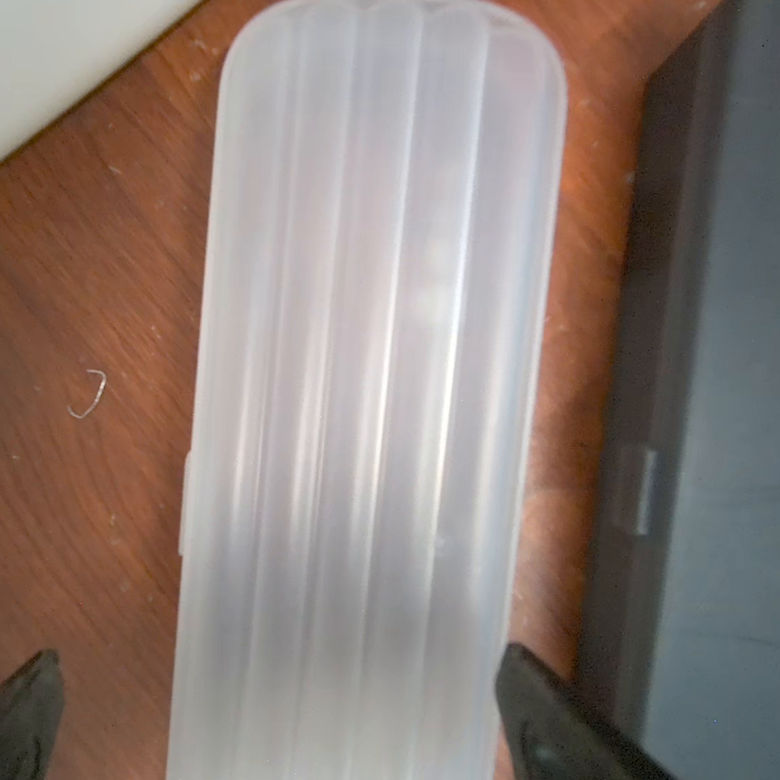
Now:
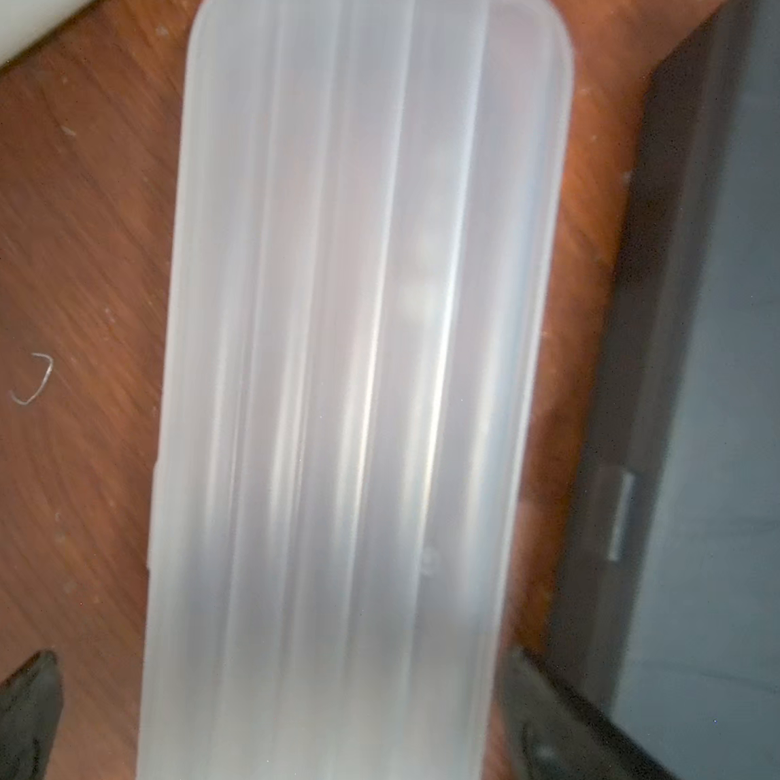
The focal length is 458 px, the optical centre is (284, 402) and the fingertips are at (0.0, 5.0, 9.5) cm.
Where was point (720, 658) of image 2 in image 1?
[753, 623]
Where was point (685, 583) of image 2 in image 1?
[714, 552]
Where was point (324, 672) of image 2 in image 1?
[344, 661]
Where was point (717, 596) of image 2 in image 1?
[747, 563]
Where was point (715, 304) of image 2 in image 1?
[721, 288]
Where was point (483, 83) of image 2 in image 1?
[485, 103]
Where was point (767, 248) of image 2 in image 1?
[767, 233]
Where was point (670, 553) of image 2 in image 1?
[697, 523]
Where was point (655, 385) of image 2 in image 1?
[670, 366]
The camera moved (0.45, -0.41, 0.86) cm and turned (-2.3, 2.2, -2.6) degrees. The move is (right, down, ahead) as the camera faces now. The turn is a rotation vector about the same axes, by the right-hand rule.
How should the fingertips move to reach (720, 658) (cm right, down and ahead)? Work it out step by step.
Same point in image 1: (753, 623)
Lens distortion: small
Corrected for the turn = (753, 623) rotated by (2.3, -2.2, 2.6) degrees = (701, 613)
Shift in y = 613 - 658 = -45 px
Pixels from centre = 613 - 402 = 211 px
Depth = (focal length · move down - pixels from centre · move ahead) / shift = (458 · (-0.41) - 211 · 0.86) / (-45) = (-187.78 - 181.46) / (-45) = -369.24 / (-45) = 8.2 cm
Right of the camera ≈ 7.9 cm
Down from the camera ≈ 4.3 cm
From the fingertips = (right, down, depth) - fingertips = (7.9, 4.3, 8.2) - (0.0, 5.0, 9.5) = (7.9, -0.7, -1.3) cm
Between the fingers? no
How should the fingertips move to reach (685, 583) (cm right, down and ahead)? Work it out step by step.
Same point in image 1: (714, 552)
Lens distortion: small
Corrected for the turn = (714, 552) rotated by (2.3, -2.2, 2.6) degrees = (671, 545)
Shift in y = 545 - 583 = -38 px
Pixels from centre = 545 - 402 = 143 px
Depth = (focal length · move down - pixels from centre · move ahead) / shift = (458 · (-0.41) - 143 · 0.86) / (-38) = (-187.78 - 122.98) / (-38) = -310.76 / (-38) = 8.2 cm
Right of the camera ≈ 7.2 cm
Down from the camera ≈ 3.0 cm
From the fingertips = (right, down, depth) - fingertips = (7.2, 3.0, 8.2) - (0.0, 5.0, 9.5) = (7.2, -2.0, -1.3) cm
Between the fingers? no
